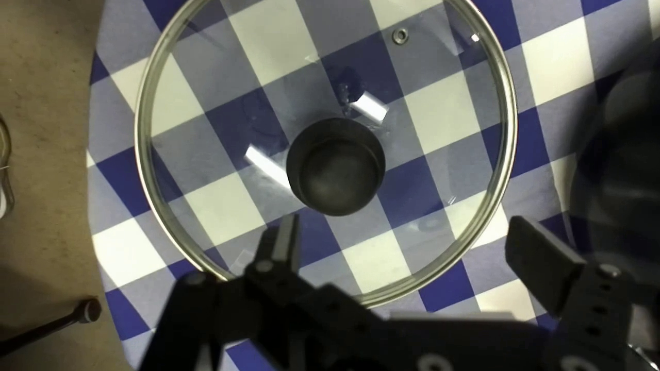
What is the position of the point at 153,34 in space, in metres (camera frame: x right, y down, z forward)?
(-0.107, -0.092, 0.228)

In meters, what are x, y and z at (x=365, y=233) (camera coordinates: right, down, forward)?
(0.026, 0.034, 0.279)

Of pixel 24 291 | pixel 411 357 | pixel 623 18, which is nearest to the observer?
pixel 411 357

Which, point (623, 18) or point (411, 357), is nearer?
point (411, 357)

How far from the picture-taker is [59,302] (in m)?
1.132

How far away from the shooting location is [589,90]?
252mm

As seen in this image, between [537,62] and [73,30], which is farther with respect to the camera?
[73,30]

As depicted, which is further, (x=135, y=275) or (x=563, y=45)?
(x=135, y=275)

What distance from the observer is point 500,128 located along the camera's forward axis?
0.842 ft

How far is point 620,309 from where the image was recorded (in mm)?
92

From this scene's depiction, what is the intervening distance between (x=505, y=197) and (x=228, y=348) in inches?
9.75

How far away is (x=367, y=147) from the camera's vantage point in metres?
0.206

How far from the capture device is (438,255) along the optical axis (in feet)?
0.947

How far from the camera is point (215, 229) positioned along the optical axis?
0.897 ft

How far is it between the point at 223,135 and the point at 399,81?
121 mm

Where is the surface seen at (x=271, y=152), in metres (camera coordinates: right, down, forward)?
(-0.040, -0.023, 0.256)

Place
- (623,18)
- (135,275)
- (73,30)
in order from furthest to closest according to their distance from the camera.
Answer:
(73,30), (135,275), (623,18)

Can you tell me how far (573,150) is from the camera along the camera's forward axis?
26.6 centimetres

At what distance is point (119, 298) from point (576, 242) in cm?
33.6

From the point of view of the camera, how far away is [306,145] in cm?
21.1

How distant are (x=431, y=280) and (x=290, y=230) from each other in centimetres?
18.5

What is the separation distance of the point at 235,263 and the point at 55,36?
2.980 ft

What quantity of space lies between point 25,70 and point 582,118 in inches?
44.13
